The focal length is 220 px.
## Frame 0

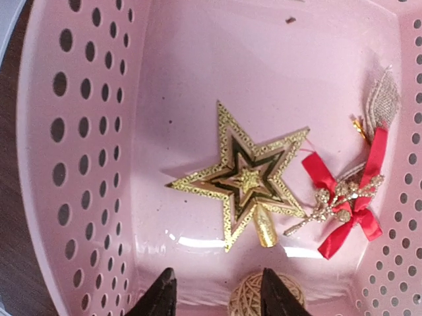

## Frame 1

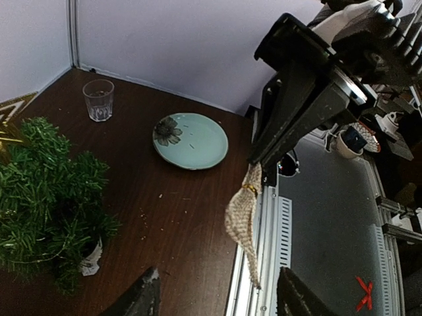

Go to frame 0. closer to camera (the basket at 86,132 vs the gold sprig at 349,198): the basket
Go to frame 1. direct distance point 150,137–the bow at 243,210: 488 millimetres
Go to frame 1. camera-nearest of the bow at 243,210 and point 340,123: the bow at 243,210
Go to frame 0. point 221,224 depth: 139 millimetres
